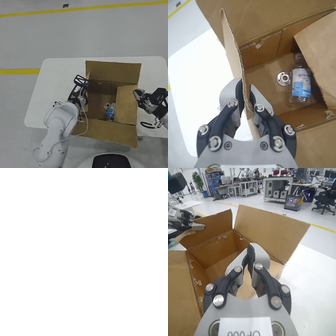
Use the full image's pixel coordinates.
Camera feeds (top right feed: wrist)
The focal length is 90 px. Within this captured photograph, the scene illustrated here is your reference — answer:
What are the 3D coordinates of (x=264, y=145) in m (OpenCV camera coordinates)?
(0.010, 0.046, 0.061)

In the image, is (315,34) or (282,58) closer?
(315,34)

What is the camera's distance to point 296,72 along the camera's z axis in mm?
267

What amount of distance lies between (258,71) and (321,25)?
0.766 ft

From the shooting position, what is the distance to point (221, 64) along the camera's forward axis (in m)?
0.407

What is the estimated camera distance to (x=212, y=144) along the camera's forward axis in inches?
2.22

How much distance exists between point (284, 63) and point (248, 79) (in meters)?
0.158

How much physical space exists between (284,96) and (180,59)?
0.596 metres

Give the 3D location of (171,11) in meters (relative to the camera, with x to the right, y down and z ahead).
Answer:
(-1.572, -1.433, 1.401)

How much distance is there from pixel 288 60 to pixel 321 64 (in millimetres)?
156

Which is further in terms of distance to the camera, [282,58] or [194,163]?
[194,163]

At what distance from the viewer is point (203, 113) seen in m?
0.387

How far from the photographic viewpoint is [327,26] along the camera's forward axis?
0.189 metres

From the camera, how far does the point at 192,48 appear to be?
1.475 feet

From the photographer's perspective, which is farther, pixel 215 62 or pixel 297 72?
pixel 215 62

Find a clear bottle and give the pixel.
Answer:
(300, 84)

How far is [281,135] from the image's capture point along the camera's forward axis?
0.065 meters

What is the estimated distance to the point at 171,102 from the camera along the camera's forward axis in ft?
3.665
